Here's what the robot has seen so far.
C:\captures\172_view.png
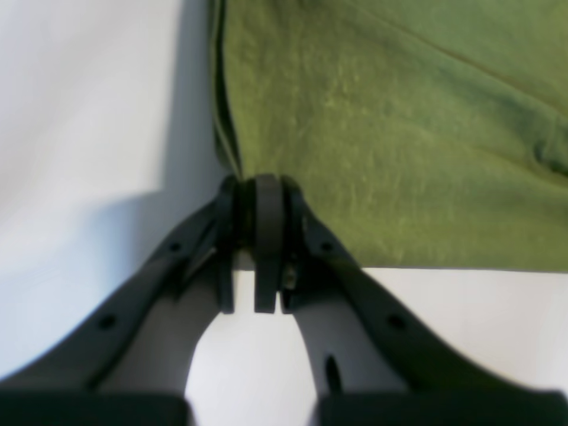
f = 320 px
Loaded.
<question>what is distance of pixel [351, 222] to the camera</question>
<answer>About 0.157 m.</answer>
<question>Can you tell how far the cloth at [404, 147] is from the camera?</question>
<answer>About 0.168 m.</answer>
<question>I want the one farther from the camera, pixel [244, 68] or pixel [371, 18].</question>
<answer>Pixel [371, 18].</answer>
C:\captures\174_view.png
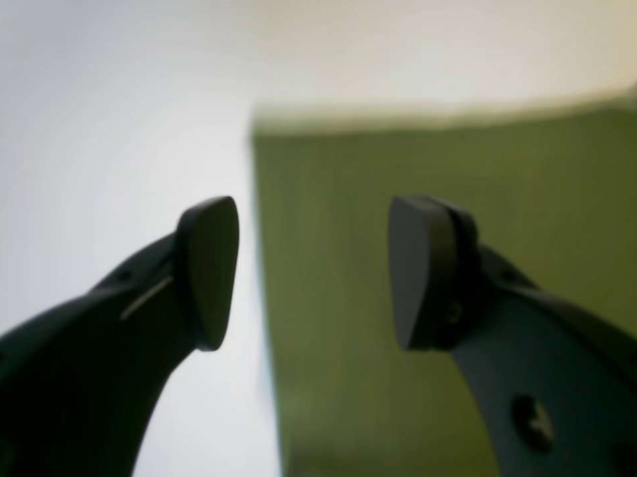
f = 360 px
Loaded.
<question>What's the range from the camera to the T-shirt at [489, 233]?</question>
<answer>About 0.283 m.</answer>
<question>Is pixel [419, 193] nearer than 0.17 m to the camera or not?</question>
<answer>No.</answer>
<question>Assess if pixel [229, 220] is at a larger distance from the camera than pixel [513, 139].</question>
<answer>No.</answer>
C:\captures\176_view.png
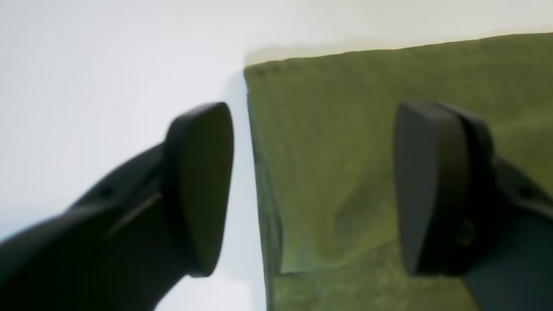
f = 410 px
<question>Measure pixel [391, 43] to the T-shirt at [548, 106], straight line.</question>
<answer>About 0.090 m.</answer>
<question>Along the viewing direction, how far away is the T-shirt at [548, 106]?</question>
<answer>About 0.200 m.</answer>
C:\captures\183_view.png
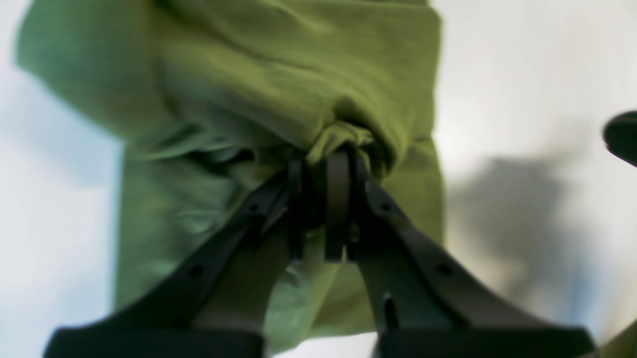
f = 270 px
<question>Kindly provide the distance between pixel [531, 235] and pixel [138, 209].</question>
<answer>About 0.259 m.</answer>
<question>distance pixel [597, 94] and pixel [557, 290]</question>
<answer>About 0.167 m.</answer>
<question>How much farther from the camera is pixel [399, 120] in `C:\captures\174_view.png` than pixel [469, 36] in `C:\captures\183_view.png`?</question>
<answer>0.121 m.</answer>
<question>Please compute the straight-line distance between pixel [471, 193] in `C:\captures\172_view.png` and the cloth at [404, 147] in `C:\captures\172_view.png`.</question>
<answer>About 0.054 m.</answer>
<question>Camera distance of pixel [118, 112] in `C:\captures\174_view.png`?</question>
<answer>About 0.318 m.</answer>
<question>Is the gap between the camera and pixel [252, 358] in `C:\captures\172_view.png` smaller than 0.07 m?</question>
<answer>No.</answer>
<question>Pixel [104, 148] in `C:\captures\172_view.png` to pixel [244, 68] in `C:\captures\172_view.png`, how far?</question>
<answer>About 0.062 m.</answer>
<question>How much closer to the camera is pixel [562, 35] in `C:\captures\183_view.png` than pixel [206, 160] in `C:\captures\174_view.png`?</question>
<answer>0.083 m.</answer>
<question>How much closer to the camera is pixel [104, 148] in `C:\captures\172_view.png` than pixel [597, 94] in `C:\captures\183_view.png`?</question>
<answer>0.114 m.</answer>
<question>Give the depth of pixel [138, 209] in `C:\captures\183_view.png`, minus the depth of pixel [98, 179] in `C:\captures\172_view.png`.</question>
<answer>0.024 m.</answer>
